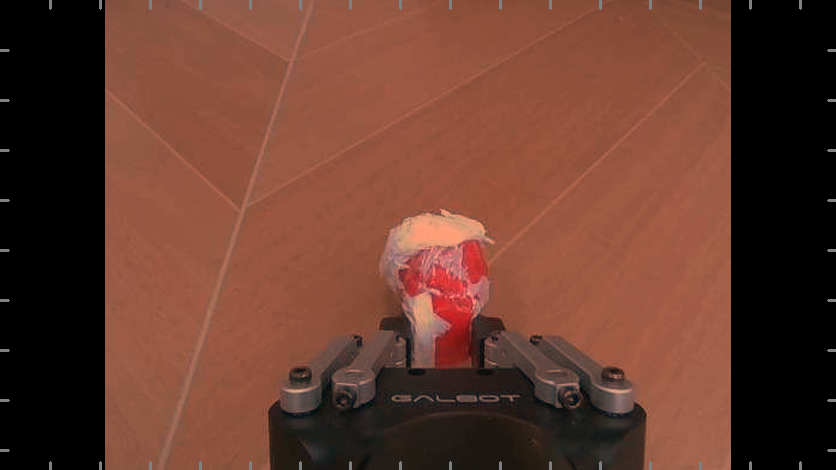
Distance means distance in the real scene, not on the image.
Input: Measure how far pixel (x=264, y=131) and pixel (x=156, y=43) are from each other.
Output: About 166 mm apart.
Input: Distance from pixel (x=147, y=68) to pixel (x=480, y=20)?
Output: It comes to 294 mm.
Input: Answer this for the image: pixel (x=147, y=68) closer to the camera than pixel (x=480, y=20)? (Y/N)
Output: Y
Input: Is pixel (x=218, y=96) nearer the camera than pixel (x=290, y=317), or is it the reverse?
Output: Should be pixel (x=290, y=317).
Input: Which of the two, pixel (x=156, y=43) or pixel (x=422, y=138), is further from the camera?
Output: Pixel (x=156, y=43) is the more distant one.
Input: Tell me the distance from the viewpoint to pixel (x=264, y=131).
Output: Roughly 274 mm from the viewpoint.
